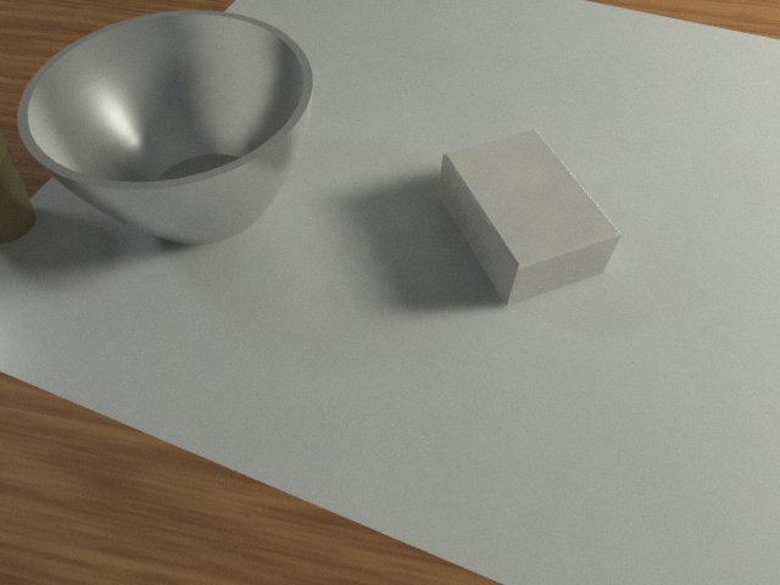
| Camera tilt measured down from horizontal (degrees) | 55 |
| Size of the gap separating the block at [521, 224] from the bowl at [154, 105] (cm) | 7.4 |
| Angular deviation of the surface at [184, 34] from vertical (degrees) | 13 |
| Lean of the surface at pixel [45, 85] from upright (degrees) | 9 |
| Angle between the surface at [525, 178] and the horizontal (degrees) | 0 |
